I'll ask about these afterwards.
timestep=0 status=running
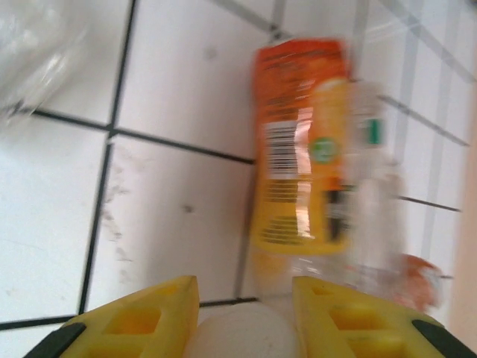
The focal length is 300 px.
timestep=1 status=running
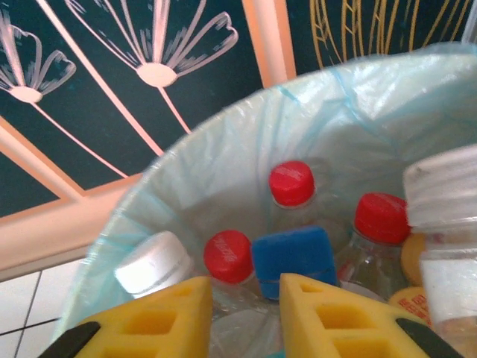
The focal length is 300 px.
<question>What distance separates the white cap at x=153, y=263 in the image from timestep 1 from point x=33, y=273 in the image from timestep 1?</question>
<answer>approx 53.9 cm</answer>
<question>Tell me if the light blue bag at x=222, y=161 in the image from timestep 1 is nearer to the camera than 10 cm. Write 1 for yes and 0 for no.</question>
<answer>0</answer>
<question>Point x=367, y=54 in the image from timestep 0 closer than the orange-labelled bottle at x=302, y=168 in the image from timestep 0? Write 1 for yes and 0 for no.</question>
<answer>0</answer>
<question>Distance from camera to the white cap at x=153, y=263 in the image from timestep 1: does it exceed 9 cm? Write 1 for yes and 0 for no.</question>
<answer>1</answer>
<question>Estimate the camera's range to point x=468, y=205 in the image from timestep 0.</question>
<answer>Somewhere near 45.7 cm.</answer>
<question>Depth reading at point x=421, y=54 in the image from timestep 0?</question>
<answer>Looks like 35.2 cm.</answer>
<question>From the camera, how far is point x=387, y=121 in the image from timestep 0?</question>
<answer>Looks like 31.6 cm.</answer>
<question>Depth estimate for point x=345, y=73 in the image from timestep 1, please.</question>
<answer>Roughly 16.3 cm from the viewpoint.</answer>
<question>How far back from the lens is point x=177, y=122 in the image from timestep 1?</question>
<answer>39.2 cm or so.</answer>
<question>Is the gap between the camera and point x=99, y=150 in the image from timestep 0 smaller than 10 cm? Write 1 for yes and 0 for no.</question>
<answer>0</answer>
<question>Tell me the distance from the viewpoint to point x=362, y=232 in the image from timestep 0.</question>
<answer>20.8 cm.</answer>
